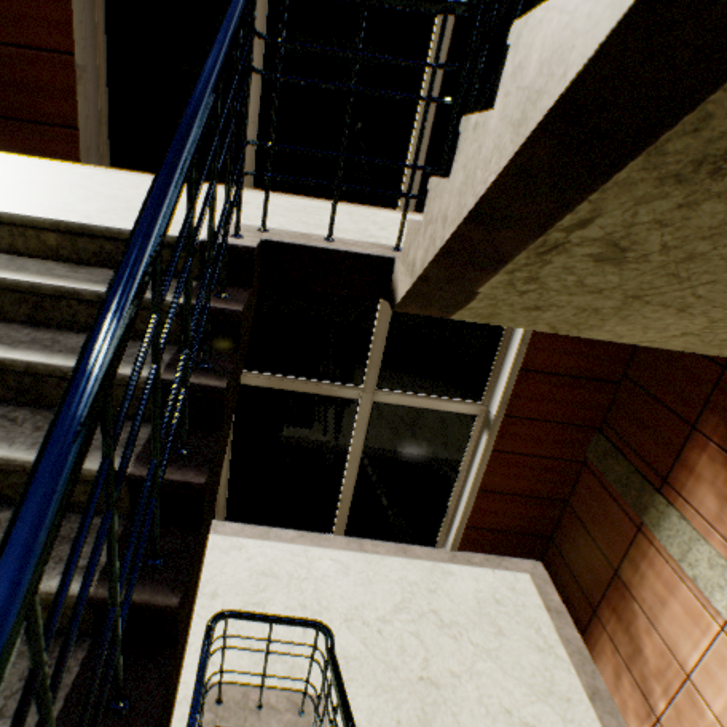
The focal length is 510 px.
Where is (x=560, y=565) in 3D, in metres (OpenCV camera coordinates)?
(2.05, 2.16, 5.60)

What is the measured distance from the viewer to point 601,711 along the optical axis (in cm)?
436

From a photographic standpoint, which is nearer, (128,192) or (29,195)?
(29,195)

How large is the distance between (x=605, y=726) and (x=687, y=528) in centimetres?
178

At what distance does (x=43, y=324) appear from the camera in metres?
1.81

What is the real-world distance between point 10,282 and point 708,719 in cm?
487

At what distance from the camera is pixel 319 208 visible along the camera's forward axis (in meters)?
3.68

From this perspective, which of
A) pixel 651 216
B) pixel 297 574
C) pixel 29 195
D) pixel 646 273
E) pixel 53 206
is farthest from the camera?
pixel 297 574

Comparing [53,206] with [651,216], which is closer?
[651,216]

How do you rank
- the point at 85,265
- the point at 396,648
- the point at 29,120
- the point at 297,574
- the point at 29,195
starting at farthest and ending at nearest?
the point at 297,574, the point at 396,648, the point at 29,120, the point at 29,195, the point at 85,265

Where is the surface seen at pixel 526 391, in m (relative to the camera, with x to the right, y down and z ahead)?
(1.53, 0.29, 5.13)

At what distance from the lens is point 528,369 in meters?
5.04

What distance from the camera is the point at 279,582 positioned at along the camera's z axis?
191 inches

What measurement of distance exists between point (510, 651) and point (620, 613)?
3.28 ft

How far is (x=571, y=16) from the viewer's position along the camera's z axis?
3.11 ft

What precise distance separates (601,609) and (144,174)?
18.1ft

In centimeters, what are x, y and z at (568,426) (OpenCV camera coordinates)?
(199, 64, 531)

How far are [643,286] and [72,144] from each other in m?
4.19

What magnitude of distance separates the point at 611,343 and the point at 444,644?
3.15m

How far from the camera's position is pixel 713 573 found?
376cm

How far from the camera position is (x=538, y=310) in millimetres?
2065

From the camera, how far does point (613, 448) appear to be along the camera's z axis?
5042 millimetres

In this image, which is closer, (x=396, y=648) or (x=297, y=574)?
(x=396, y=648)
